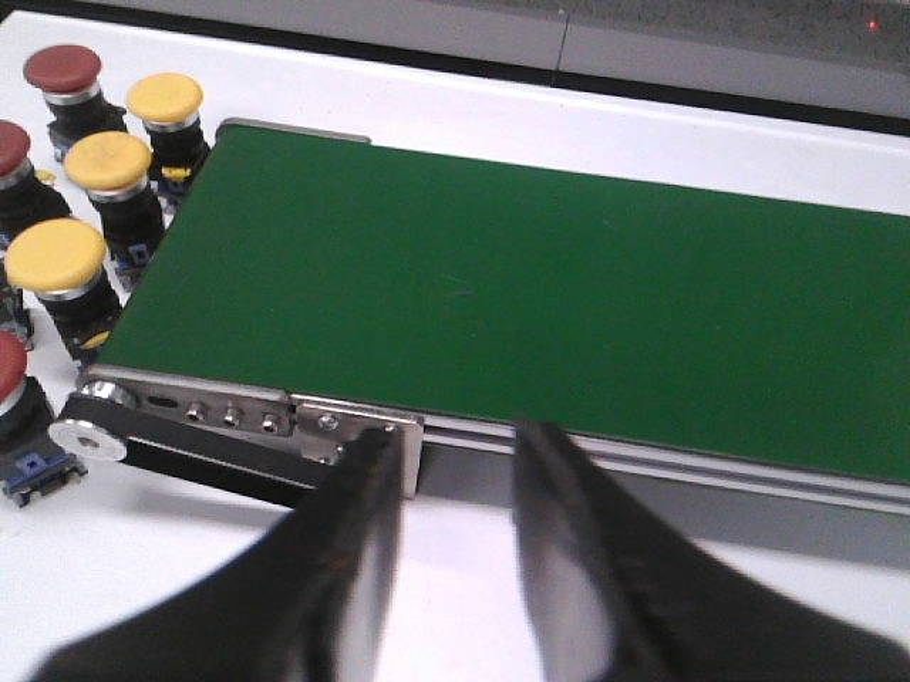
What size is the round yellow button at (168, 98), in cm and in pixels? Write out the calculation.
Real size ≈ 3.7 cm
Edge pixels: (128, 98), (202, 98)
Size in the image = 202 - 128 = 74 px
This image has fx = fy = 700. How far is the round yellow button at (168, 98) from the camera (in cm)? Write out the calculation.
Distance = focal length · real size / size in the image = 700 · 3.7 / 74 = 35.0 cm
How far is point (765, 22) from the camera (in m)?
0.46
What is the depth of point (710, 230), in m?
0.33
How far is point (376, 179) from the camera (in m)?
0.34
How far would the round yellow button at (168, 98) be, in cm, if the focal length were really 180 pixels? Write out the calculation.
Distance = focal length · real size / size in the image = 180 · 3.7 / 74 = 9.0 cm
